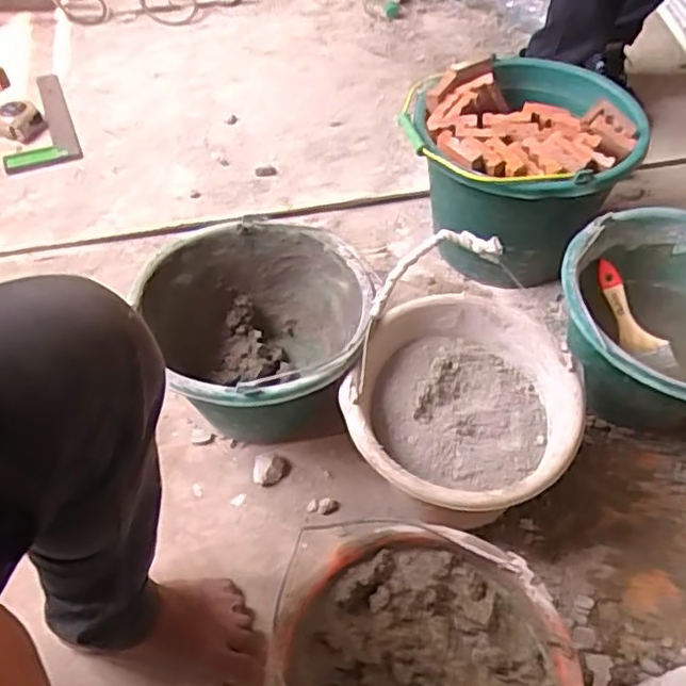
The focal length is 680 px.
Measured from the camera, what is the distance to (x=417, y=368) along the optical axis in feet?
2.52

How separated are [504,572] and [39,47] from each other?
1.44m

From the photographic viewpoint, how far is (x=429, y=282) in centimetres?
106.0

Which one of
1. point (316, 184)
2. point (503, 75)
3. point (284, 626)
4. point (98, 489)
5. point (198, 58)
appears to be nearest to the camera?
point (98, 489)

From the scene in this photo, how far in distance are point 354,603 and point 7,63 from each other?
4.361 feet

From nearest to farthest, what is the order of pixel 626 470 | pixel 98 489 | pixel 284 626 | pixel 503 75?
pixel 98 489 → pixel 284 626 → pixel 626 470 → pixel 503 75

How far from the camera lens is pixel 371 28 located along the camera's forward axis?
1559mm

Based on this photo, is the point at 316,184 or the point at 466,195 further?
the point at 316,184

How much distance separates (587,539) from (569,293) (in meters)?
0.28

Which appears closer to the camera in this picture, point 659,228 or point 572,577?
point 572,577

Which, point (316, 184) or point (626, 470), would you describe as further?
point (316, 184)

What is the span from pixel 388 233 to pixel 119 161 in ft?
1.62

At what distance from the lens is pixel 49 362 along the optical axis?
350 millimetres

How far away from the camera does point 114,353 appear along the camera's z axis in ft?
1.21

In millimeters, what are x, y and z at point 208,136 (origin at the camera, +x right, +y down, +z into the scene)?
(-247, -379, 1244)

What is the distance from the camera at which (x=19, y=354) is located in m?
0.35

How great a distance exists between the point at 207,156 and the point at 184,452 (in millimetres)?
592

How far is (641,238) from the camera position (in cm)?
87.9

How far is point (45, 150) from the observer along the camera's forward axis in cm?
119.0

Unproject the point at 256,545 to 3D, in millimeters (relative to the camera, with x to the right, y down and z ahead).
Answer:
(-98, 229, 763)

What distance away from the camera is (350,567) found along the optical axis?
1.959 ft

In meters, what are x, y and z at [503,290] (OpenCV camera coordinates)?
(0.240, -0.079, 1.014)

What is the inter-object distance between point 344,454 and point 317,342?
161 mm
